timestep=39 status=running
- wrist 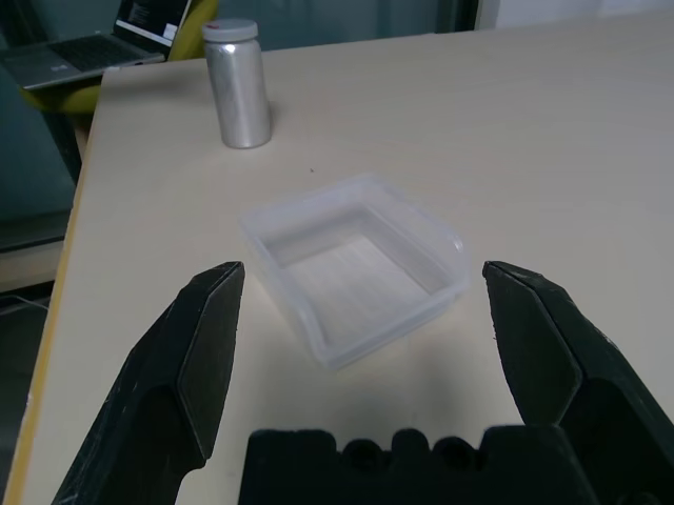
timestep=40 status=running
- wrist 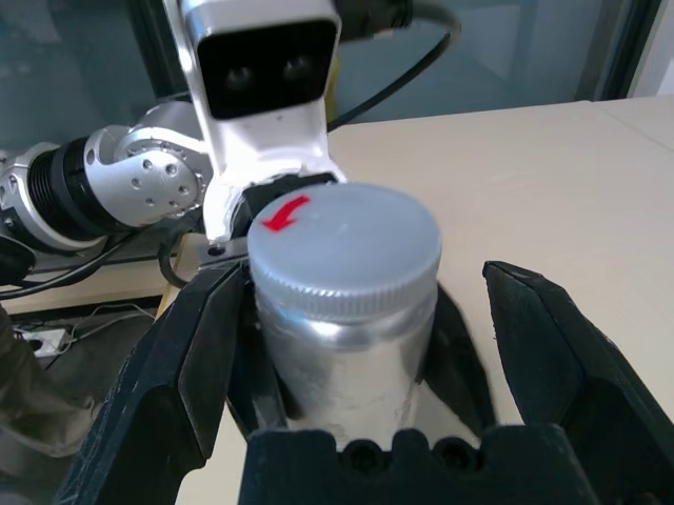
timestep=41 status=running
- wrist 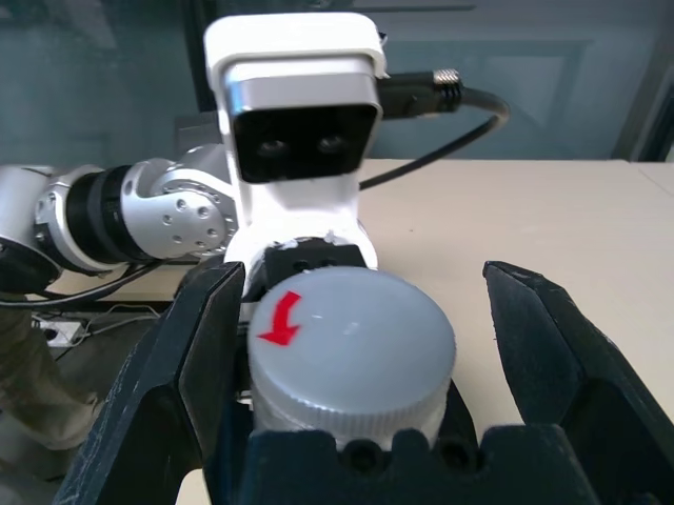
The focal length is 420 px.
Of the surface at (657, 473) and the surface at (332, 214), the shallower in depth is the surface at (657, 473).
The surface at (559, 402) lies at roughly 8.1 cm from the camera.
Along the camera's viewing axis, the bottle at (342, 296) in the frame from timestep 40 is 9.1 cm out.
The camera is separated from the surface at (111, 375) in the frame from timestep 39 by 19.9 cm.
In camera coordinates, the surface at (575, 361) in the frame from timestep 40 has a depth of 7.7 cm.
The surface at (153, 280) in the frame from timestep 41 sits 92.9 cm from the camera.
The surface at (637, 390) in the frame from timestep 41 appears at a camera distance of 7.2 cm.
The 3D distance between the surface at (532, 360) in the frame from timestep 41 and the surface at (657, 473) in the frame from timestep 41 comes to 3.4 cm.
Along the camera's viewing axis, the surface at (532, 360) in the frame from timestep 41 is 9.5 cm out.
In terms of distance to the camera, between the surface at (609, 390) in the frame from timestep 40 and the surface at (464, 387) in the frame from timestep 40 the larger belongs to the surface at (464, 387) in the frame from timestep 40.
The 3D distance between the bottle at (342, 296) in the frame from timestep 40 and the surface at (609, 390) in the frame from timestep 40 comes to 5.2 cm.
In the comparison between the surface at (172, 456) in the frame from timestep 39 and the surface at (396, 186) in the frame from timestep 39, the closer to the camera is the surface at (172, 456) in the frame from timestep 39.
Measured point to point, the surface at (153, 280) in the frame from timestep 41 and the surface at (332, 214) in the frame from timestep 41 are 87.5 cm apart.
